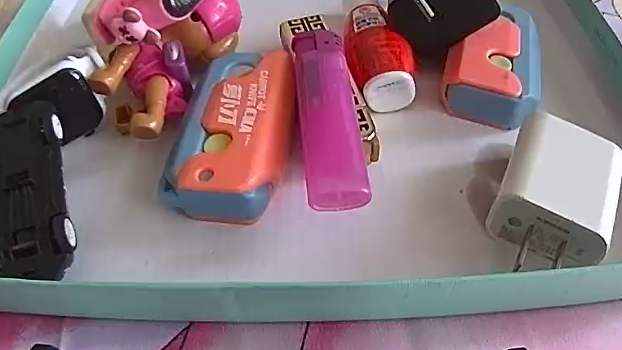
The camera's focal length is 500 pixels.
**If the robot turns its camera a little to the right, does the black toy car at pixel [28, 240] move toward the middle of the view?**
no

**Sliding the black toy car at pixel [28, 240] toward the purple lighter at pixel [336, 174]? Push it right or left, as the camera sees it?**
right

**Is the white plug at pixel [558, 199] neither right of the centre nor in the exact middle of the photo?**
no

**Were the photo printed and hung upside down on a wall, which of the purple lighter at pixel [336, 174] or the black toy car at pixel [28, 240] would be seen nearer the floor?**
the purple lighter

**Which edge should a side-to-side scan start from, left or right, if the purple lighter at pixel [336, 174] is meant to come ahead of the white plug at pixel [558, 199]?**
left

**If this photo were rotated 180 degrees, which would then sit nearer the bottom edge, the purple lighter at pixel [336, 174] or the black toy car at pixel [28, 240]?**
the purple lighter

